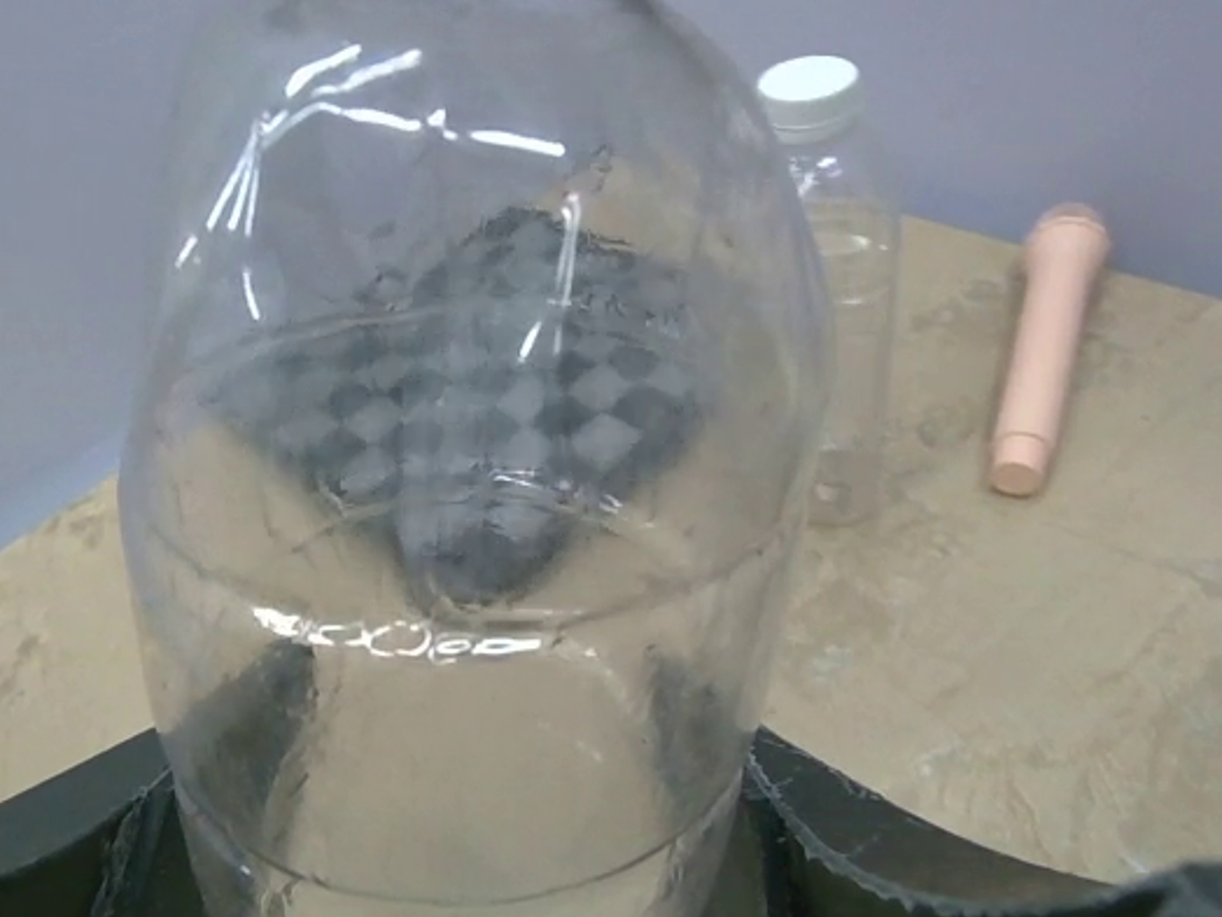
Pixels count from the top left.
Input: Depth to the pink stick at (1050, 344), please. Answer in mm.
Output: Approx. 513 mm
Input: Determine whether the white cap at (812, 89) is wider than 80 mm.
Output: No
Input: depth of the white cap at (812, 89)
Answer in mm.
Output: Approx. 350 mm
